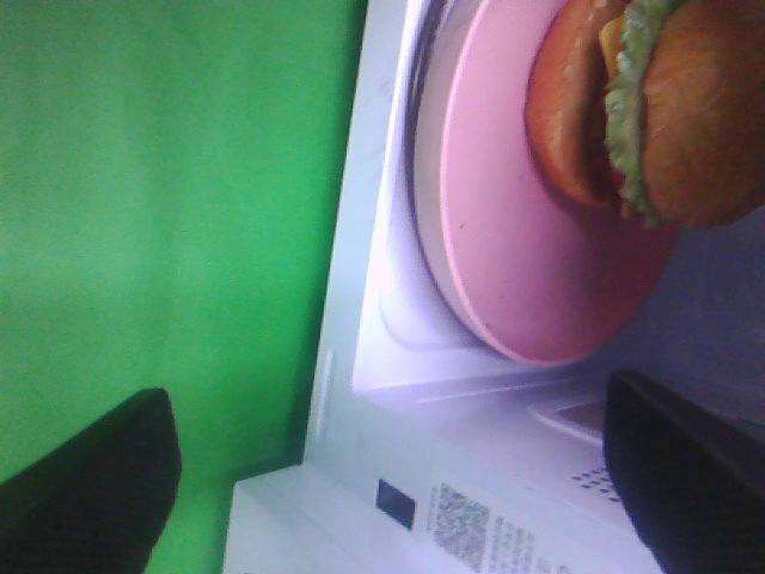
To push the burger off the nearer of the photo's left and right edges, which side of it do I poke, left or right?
left
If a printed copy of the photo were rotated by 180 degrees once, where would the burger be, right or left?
left
